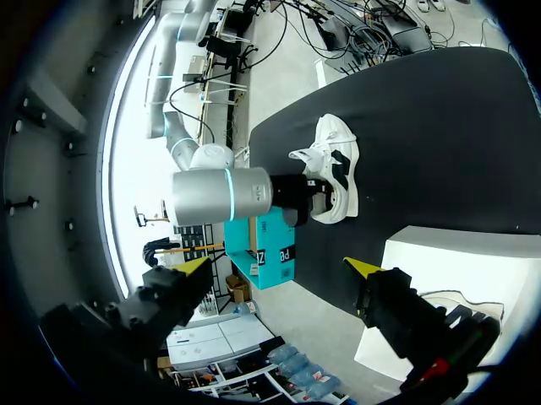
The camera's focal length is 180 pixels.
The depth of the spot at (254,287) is 2.93 metres.
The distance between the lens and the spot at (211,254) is 3.18 metres.
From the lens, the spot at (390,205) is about 0.35 metres away.
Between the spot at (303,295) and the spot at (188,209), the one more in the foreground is the spot at (188,209).
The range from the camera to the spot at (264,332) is 2.52 metres.
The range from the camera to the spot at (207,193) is 0.27 metres.
